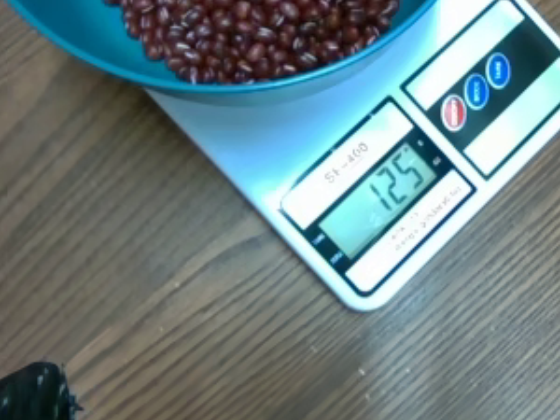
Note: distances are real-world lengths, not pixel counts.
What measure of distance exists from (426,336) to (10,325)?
0.177 meters

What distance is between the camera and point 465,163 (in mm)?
255

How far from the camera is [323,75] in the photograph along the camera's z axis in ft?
0.585

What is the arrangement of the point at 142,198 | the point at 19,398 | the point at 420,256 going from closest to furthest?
the point at 19,398
the point at 420,256
the point at 142,198

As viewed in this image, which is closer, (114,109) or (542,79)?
(542,79)

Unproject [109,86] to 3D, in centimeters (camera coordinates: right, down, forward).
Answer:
(-7.7, -5.7, 29.1)

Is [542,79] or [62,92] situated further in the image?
[62,92]

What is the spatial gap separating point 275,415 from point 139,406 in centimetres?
5.7

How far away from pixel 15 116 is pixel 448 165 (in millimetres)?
196

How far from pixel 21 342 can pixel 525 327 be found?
0.216m

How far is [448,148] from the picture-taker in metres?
0.256

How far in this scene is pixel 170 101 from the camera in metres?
0.265

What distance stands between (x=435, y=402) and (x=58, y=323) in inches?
6.46

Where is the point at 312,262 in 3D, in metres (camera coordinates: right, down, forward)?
(0.015, 0.021, 0.253)

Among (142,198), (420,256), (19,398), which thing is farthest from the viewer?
(142,198)

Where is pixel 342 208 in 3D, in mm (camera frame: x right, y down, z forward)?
(27, -1, 255)

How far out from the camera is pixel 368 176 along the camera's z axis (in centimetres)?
25.5

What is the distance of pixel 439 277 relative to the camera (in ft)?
0.867

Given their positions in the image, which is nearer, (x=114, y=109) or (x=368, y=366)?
(x=368, y=366)

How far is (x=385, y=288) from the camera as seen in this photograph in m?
0.251

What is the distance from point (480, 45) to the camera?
0.259 meters

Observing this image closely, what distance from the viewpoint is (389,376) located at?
0.259m

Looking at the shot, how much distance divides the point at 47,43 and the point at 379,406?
0.732ft
